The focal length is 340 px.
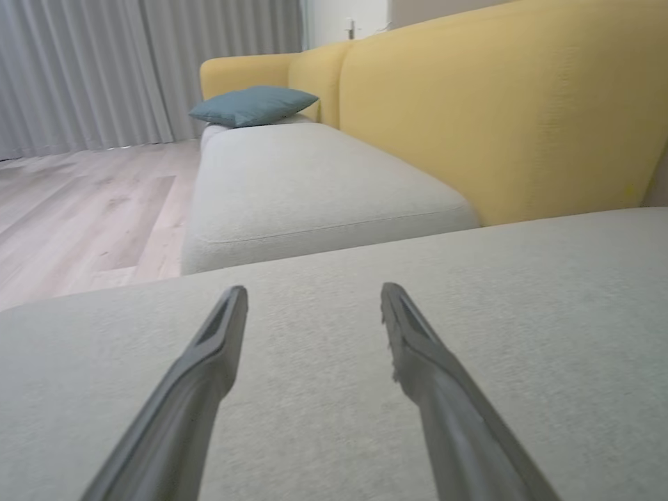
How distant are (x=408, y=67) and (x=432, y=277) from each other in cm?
78.6

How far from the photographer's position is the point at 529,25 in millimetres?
585

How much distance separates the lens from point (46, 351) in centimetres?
27.2

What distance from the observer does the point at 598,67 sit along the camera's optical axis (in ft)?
1.745

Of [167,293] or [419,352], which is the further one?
[167,293]

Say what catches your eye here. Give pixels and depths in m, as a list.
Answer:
- yellow sofa backrest (493, 104): 0.653 m
- light wood floor (42, 209): 1.710 m

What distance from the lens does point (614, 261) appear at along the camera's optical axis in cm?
36.4

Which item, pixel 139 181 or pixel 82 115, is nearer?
pixel 139 181

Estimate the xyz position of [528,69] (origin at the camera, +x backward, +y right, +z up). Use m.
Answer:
(-0.577, 0.318, 0.297)

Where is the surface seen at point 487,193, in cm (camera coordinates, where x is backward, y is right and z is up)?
(-69.8, 30.4, 11.2)

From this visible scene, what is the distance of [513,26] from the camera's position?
613mm

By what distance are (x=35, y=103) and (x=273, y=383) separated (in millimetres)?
4018

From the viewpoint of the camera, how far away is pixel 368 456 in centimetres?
18.6

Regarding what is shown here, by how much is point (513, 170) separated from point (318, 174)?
14.60 inches

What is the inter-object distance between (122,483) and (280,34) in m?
3.876

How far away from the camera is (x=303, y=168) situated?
77.7cm

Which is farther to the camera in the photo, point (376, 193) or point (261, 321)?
point (376, 193)

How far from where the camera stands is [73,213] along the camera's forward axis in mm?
1622
